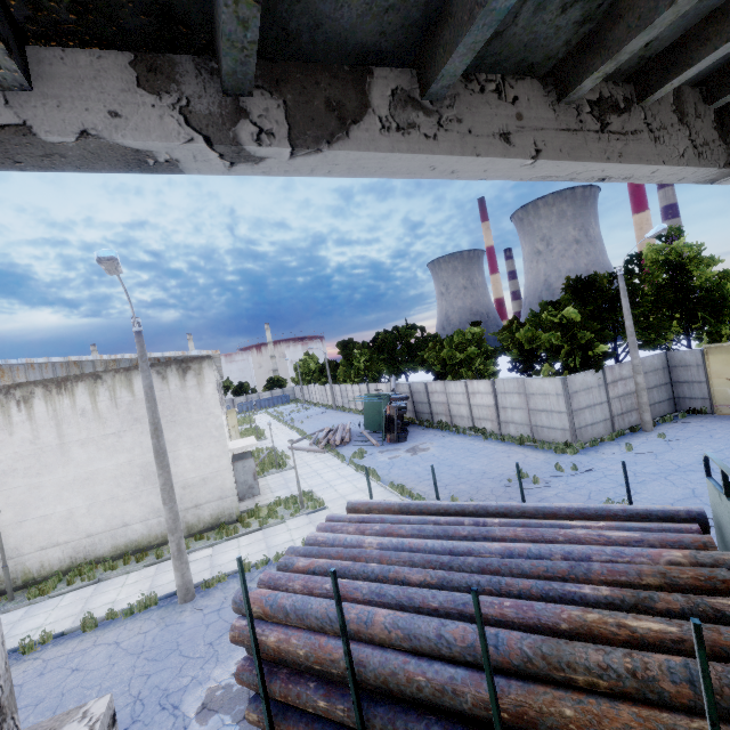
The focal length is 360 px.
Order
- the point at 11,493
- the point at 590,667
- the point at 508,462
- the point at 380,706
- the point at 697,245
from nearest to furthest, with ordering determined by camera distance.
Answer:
1. the point at 590,667
2. the point at 380,706
3. the point at 11,493
4. the point at 508,462
5. the point at 697,245

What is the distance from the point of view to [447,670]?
3479 millimetres

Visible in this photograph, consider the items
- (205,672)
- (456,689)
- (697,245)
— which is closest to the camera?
(456,689)

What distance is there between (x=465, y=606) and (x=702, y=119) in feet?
17.9

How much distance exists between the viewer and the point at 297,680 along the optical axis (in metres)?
4.42

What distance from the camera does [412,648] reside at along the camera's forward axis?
145 inches

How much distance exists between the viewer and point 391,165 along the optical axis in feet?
8.14

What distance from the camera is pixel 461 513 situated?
616 centimetres

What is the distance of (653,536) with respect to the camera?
432 cm

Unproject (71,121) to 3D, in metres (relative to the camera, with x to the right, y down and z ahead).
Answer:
(-1.38, -1.15, 1.72)

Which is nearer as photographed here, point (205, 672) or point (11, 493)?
point (205, 672)

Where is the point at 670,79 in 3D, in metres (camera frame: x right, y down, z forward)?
(2.51, -2.35, 3.00)

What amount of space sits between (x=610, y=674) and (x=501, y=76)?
4.68 metres

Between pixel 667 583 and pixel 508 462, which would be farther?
pixel 508 462

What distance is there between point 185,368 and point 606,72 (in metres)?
17.4

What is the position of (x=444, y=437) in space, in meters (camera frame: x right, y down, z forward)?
(5.75, 5.25, 26.47)

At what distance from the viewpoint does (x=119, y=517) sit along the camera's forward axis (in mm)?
15508

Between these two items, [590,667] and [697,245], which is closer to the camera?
[590,667]

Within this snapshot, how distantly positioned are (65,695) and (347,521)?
8.33 meters

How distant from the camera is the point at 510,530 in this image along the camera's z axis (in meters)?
5.08

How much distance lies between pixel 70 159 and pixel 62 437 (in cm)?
1754

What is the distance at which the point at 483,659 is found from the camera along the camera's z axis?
3.11 m

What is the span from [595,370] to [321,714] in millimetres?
20816
